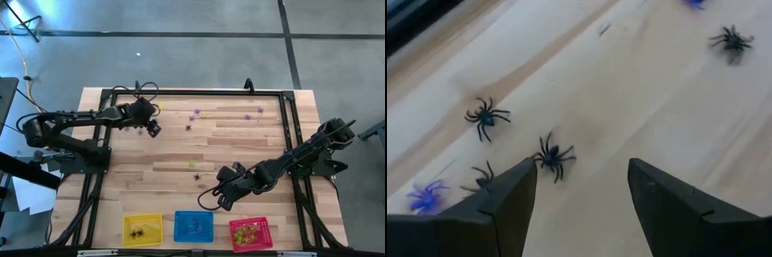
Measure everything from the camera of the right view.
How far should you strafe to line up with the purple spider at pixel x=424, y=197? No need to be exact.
11 centimeters left, approximately.
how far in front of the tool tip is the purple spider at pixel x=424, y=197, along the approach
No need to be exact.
Around 4 centimeters to go.
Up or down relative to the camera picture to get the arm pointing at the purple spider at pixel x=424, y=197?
Down, as the camera sees it.
